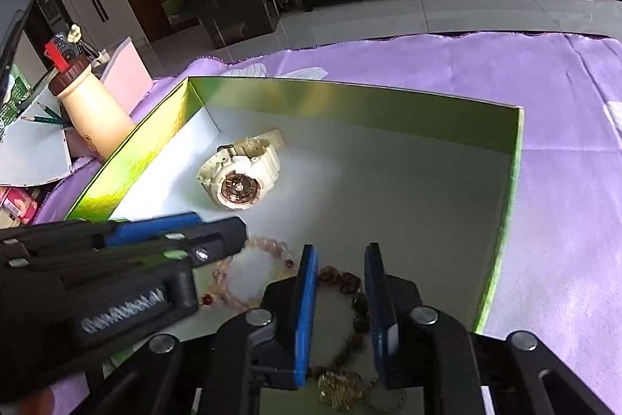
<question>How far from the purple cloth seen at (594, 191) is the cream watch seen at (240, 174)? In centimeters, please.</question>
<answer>My estimate is 26.0 centimeters.</answer>
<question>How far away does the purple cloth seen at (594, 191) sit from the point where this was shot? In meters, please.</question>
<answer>0.186 meters, roughly.</answer>
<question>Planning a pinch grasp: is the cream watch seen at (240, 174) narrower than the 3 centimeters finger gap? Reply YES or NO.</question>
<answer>NO</answer>
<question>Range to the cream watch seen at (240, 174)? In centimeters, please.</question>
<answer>Approximately 22.8 centimeters.</answer>
